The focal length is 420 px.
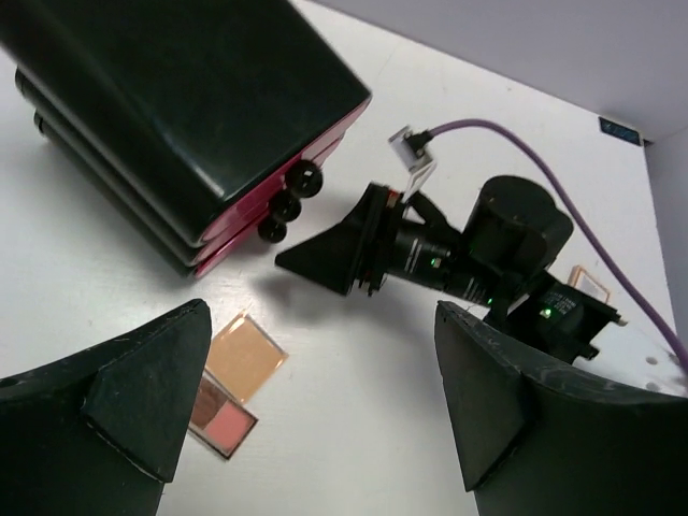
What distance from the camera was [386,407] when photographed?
468 millimetres

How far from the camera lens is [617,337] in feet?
1.023

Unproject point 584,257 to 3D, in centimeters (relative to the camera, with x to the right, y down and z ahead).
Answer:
(38.3, -0.7, 64.6)

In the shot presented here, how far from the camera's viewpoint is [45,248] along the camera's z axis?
0.384 m

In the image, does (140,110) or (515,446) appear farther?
(140,110)

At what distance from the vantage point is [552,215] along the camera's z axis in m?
0.304

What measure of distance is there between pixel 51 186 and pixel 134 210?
4.91 inches

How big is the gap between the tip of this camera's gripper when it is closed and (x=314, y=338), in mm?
316

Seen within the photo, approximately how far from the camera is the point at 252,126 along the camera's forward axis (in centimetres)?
28.7

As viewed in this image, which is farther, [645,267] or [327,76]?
[645,267]

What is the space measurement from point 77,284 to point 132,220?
7.8 centimetres

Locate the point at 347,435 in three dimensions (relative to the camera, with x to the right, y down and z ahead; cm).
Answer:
(1.2, 18.4, 44.5)

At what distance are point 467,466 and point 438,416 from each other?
408mm

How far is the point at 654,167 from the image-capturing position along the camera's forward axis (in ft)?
2.670

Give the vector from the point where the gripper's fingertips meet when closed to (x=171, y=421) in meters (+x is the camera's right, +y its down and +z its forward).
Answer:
(-0.040, 0.027, -0.035)

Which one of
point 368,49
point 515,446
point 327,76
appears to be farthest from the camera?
point 368,49

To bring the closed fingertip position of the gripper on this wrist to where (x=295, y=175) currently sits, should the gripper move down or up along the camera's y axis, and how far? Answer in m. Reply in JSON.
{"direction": "up", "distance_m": 0.081}

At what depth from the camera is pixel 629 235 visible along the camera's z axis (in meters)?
0.701

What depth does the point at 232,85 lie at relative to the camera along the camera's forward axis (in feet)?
0.947

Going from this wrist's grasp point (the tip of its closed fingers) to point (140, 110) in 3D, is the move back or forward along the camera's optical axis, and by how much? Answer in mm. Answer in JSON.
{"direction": "forward", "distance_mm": 115}

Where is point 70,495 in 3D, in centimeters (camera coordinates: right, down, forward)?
(-4.8, 4.2, 7.5)

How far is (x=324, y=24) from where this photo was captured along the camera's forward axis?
22.35 inches

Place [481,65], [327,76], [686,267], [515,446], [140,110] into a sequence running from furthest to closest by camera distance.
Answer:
[686,267]
[481,65]
[327,76]
[140,110]
[515,446]

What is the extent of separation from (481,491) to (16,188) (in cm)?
45.4

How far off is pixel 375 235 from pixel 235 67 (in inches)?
6.54

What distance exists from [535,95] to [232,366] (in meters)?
0.646

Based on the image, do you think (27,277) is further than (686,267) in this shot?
No
